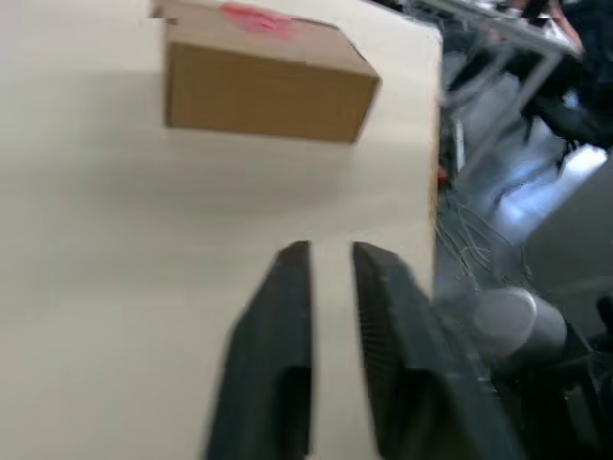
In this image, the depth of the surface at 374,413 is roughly 7.1 centimetres.
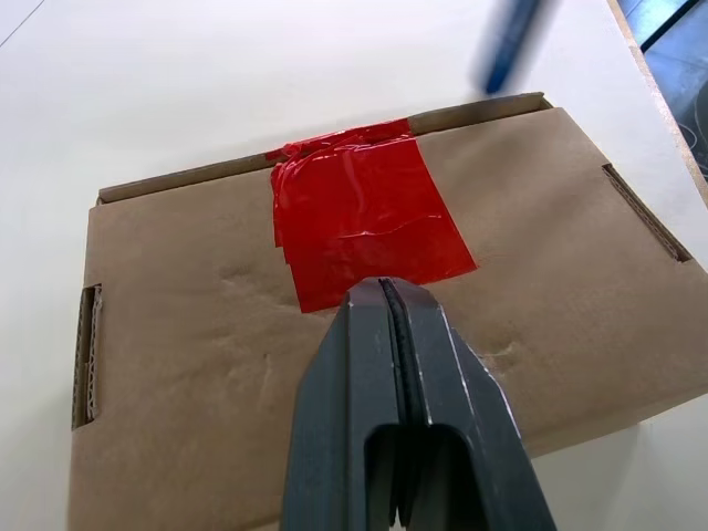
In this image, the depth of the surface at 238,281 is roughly 11.3 centimetres.
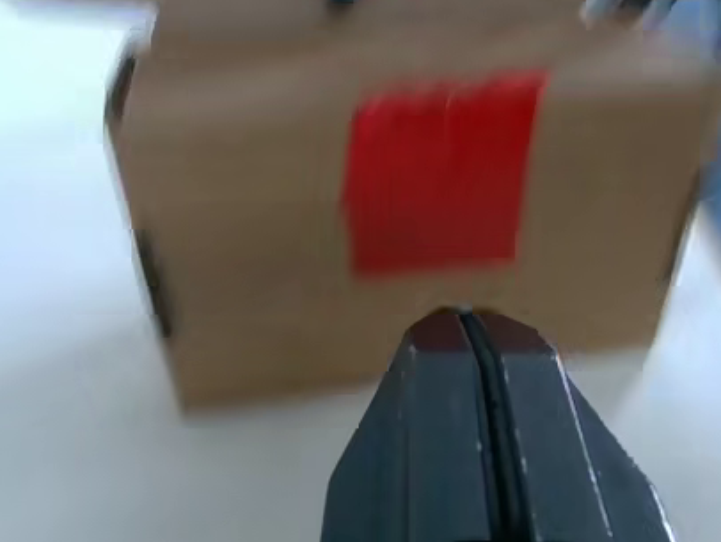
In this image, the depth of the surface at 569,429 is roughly 6.4 centimetres.
